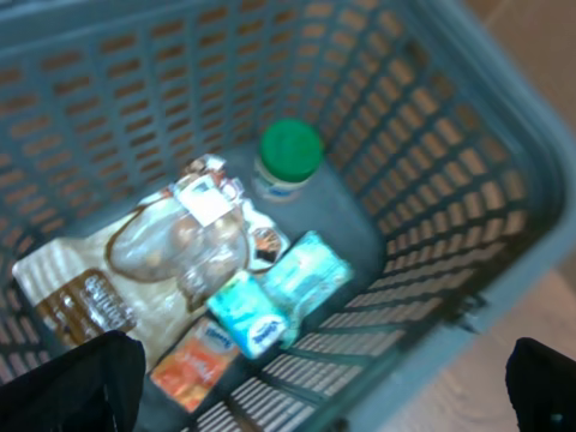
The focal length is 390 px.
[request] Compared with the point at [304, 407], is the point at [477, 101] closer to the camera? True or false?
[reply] False
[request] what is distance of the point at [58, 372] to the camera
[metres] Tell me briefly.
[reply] It's roughly 0.075 meters from the lens.
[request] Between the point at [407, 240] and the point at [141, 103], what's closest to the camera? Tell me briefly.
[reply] It's the point at [141, 103].
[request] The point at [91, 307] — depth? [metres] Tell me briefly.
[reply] The depth is 0.374 meters.
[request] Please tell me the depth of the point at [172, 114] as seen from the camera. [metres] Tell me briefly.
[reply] Close to 0.363 meters.
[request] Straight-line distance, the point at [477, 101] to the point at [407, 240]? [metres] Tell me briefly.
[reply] Approximately 0.179 meters.
